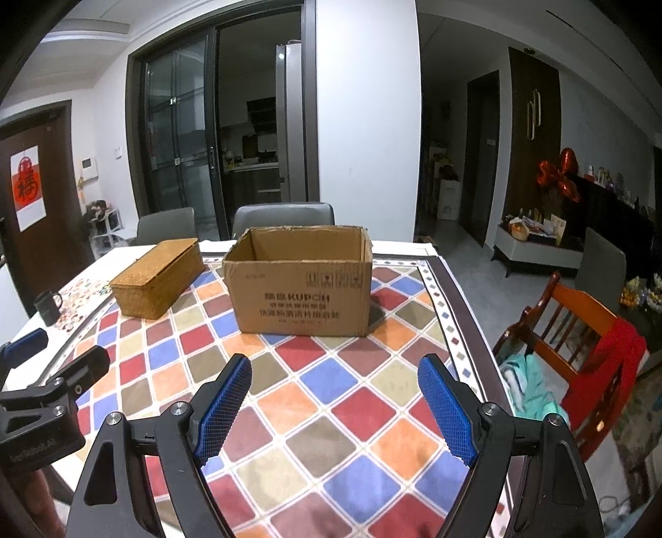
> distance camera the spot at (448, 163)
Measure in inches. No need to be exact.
127 inches
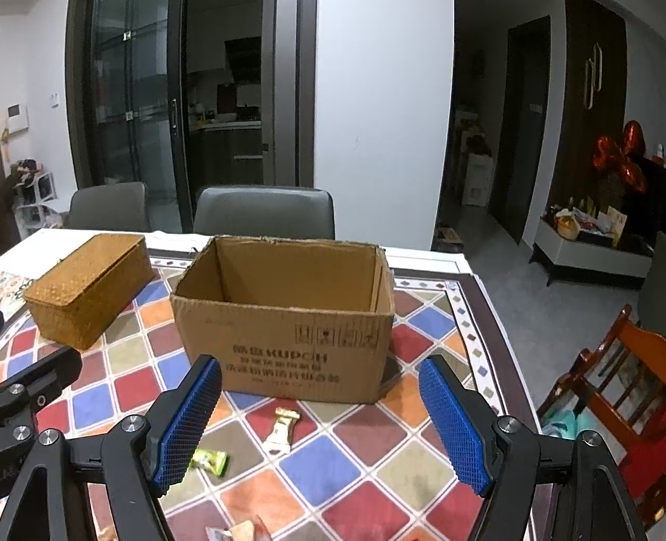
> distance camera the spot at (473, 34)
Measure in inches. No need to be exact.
110 inches
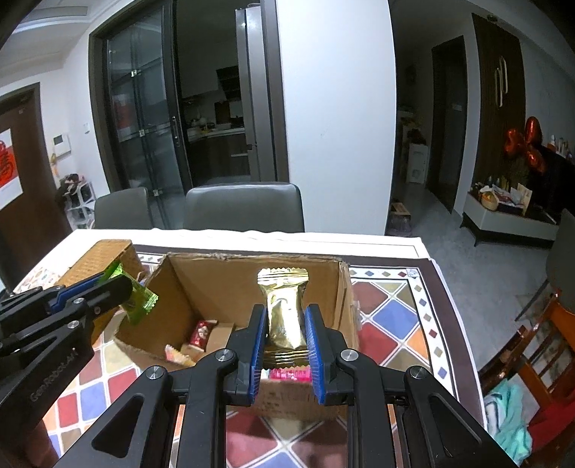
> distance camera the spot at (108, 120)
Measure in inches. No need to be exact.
52 inches
